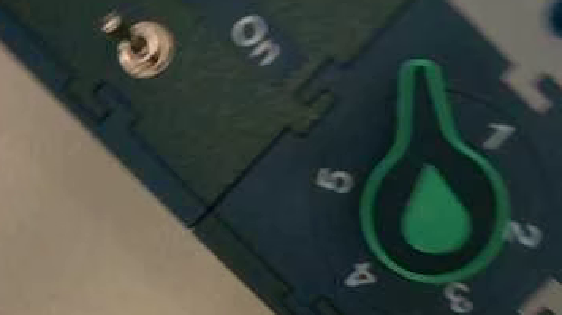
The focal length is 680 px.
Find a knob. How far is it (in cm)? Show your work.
Pixel: (432, 187)
Edges: (381, 158), (507, 197)
Apparent size = √((507 − 381)² + (197 − 158)²) = 132 px
Actual size ≈ 3.8 cm
Distance = focal length × actual size / apparent size = 680 × 3.8 / 132 = 19.6 cm
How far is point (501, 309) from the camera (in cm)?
21.7
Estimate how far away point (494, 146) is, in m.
0.21
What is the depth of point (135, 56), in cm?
21.7
